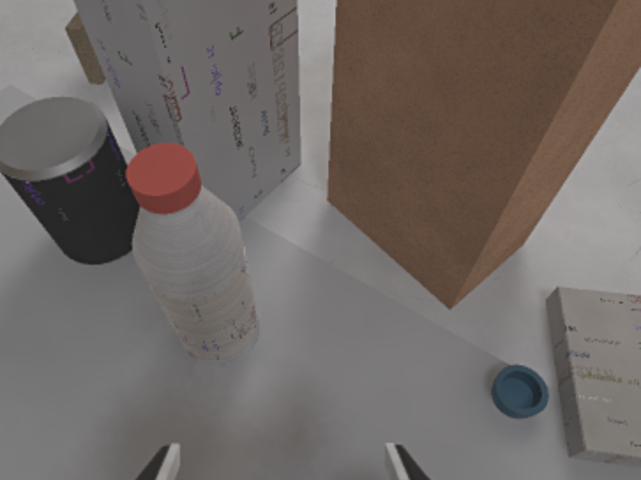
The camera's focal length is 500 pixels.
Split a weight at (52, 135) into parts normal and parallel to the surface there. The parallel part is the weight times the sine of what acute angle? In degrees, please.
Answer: 0
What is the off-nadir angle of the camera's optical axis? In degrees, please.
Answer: 33
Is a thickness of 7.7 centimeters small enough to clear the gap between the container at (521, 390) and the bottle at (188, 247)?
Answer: yes
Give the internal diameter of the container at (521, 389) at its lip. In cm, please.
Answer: 2.4
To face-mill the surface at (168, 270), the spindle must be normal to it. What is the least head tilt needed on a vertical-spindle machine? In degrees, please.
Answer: 66
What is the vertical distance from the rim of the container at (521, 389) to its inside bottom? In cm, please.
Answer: 1.1
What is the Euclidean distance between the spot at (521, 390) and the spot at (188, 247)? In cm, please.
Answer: 23.8
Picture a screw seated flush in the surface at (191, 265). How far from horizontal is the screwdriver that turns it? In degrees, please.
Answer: 24
